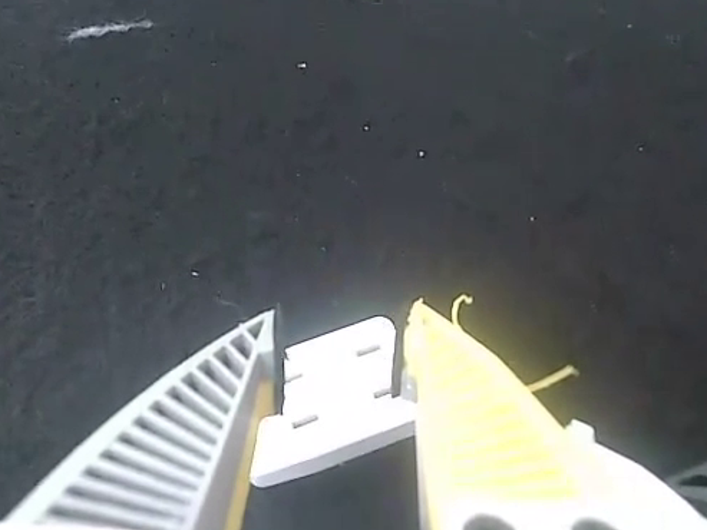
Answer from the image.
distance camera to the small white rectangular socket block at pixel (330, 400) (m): 0.17
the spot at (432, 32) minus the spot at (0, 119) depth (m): 0.04
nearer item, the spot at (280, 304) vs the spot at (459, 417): spot at (459, 417)
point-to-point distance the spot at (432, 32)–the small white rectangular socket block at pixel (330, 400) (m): 0.17
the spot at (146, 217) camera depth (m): 0.22
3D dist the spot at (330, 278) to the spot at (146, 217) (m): 0.06
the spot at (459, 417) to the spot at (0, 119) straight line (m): 0.21
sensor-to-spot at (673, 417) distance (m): 0.19
